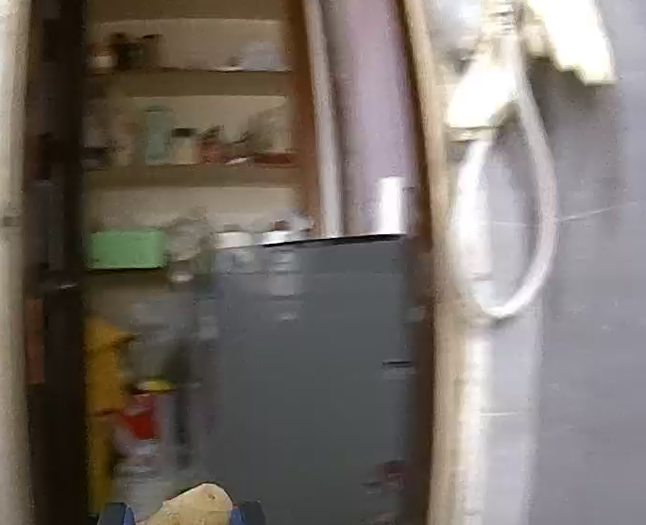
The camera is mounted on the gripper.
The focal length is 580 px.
the spot at pixel (356,397) camera depth: 4 feet
the spot at pixel (371,136)–the spot at pixel (24,171) distance: 4 feet
the spot at pixel (252,201) distance from lens: 7 feet
farther from camera (the spot at pixel (371,136) vs the spot at pixel (522,97)): the spot at pixel (371,136)
camera-to-spot at pixel (344,136) distance: 7 feet
depth order the spot at pixel (220,368) vs the spot at pixel (24,171) - farther: the spot at pixel (220,368)
